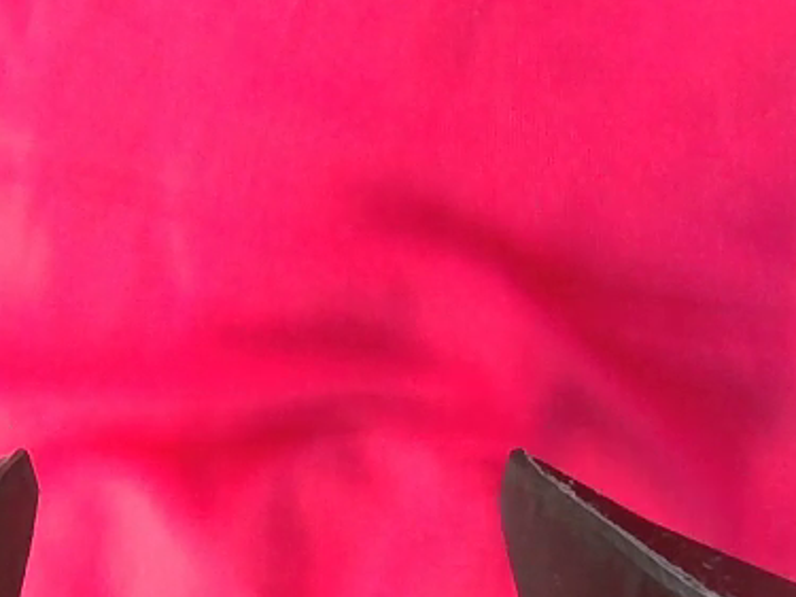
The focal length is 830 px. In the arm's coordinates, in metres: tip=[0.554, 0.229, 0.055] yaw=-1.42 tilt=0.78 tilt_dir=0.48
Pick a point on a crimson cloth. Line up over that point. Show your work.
Crimson cloth: pixel (268, 190)
Going straight down, the gripper lands at: (318, 433)
Offset right in the picture ≈ -0.010 m
Offset up in the picture ≈ 0.053 m
Picture right, in the arm's axes = (cos(yaw), sin(yaw)) = (cos(-1.42), sin(-1.42)) = (0.150, -0.989)
Picture up, in the arm's axes = (-sin(yaw), cos(yaw)) = (0.989, 0.150)
Move = offset right × picture right + offset up × picture up = -0.010 × (0.150, -0.989) + 0.053 × (0.989, 0.150) = (0.051, 0.018) m
New position = tip + move = (0.554, 0.229) + (0.051, 0.018) = (0.605, 0.247) m
Distance to move = √(0.051² + 0.018²) = 0.054 m
Lined up to begin with (within 0.02 m)? 0.054 ≥ 0.02, so no
